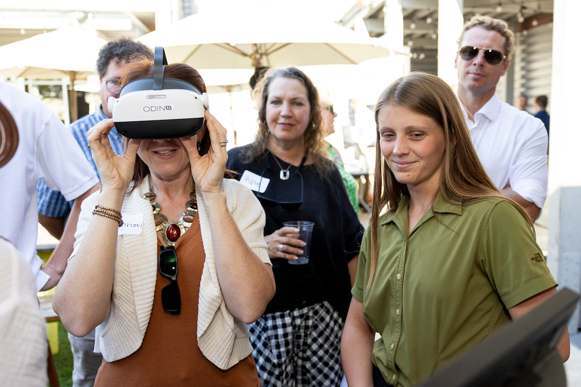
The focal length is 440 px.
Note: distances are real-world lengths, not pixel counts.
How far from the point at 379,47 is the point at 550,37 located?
7594mm

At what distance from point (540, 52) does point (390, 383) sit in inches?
445

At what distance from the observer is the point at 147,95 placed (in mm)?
1330

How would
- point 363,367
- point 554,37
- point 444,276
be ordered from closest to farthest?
1. point 444,276
2. point 363,367
3. point 554,37

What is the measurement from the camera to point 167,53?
421cm

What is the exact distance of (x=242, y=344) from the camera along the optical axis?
152 centimetres

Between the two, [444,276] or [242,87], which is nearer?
[444,276]

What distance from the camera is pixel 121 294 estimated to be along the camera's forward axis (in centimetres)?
141

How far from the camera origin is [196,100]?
1382 millimetres

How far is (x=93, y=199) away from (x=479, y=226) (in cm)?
123

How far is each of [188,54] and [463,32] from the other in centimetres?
282

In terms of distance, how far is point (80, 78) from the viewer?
20.0 feet

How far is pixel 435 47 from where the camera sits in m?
15.3

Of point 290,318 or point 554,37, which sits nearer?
point 290,318

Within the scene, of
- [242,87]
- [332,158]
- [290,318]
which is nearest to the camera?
[290,318]

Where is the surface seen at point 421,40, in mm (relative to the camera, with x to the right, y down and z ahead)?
(4290, -4985, 14430)

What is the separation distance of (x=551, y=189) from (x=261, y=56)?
9.97ft

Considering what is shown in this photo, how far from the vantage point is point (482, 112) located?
8.50ft

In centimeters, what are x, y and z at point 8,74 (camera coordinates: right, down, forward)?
(-349, -148, 546)

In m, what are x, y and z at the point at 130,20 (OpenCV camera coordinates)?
(-4.33, -4.69, 11.97)

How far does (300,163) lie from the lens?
2523mm

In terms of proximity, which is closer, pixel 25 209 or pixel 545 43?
pixel 25 209

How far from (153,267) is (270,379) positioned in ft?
3.56
